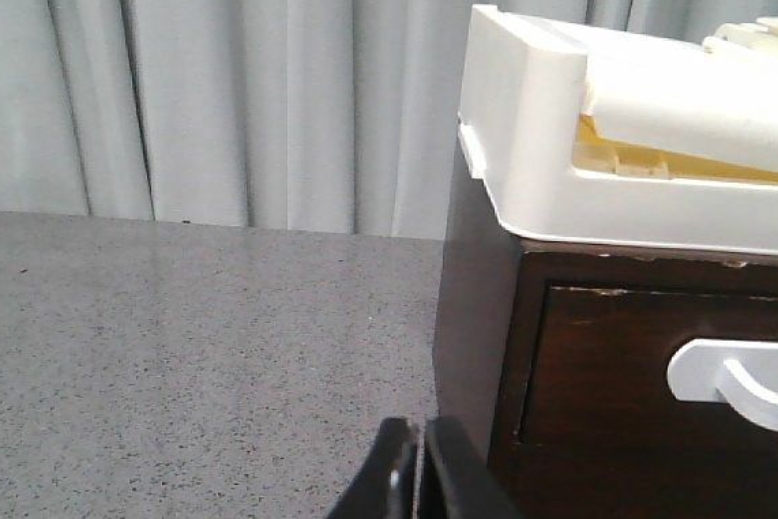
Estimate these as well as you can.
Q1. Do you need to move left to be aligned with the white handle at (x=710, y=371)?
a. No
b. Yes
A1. a.

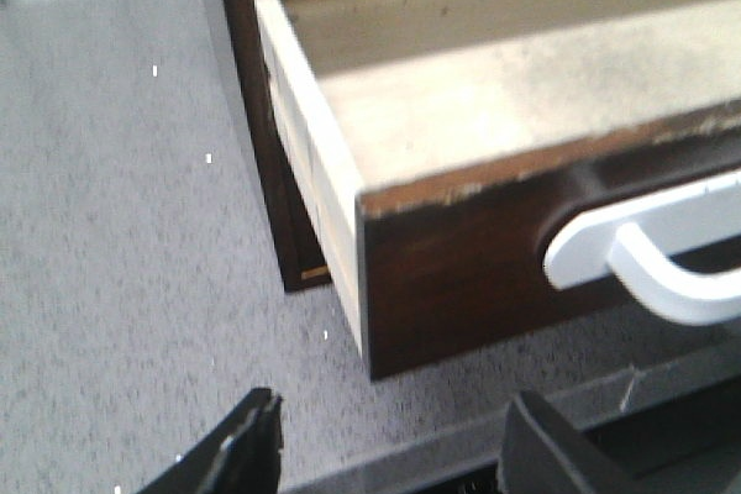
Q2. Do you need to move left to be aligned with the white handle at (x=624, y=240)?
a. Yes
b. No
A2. b.

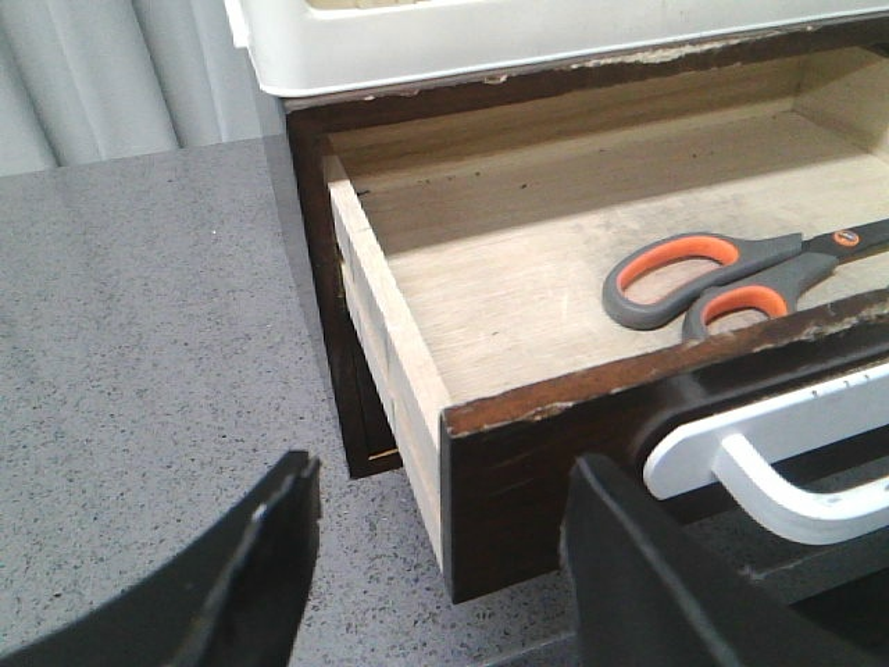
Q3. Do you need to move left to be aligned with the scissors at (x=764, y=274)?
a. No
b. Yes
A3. a.

